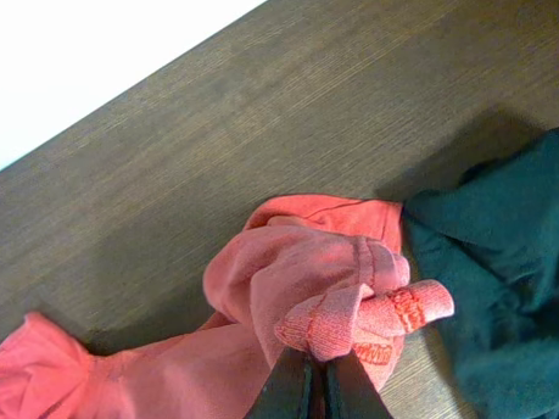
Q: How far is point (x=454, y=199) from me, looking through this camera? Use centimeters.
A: about 34.2 cm
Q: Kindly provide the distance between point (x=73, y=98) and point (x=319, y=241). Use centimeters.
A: about 43.8 cm
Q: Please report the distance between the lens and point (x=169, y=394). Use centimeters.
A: about 38.0 cm
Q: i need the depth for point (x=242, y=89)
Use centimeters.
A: about 47.3 cm
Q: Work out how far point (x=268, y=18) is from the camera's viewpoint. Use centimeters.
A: about 48.7 cm
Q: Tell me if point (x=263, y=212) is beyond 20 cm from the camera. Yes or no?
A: yes
